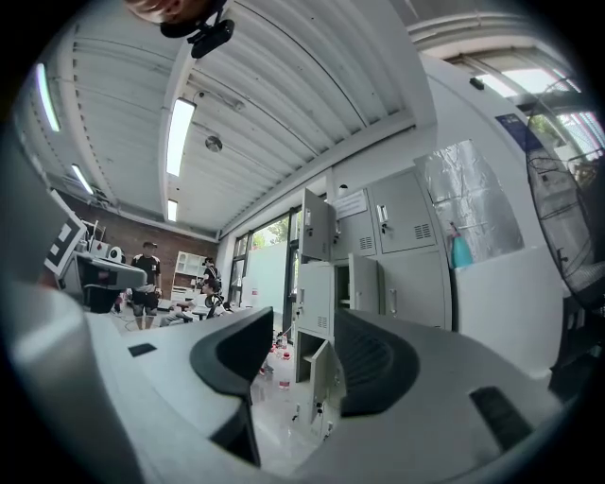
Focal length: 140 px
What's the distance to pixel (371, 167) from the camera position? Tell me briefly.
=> In this image, the depth of pixel (371, 167) is roughly 1.329 m.
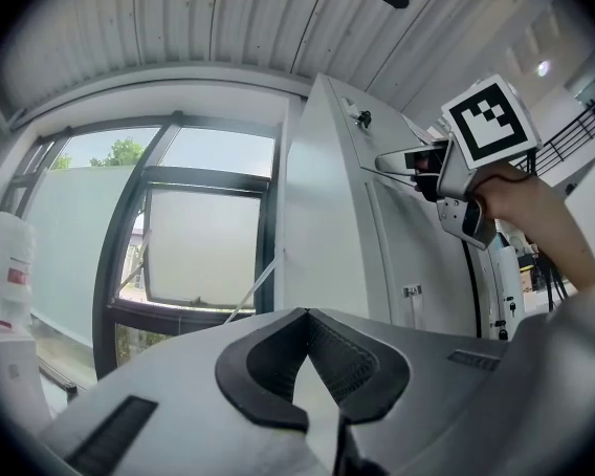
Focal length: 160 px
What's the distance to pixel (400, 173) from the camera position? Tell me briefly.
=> In this image, the depth of pixel (400, 173) is roughly 0.164 m.
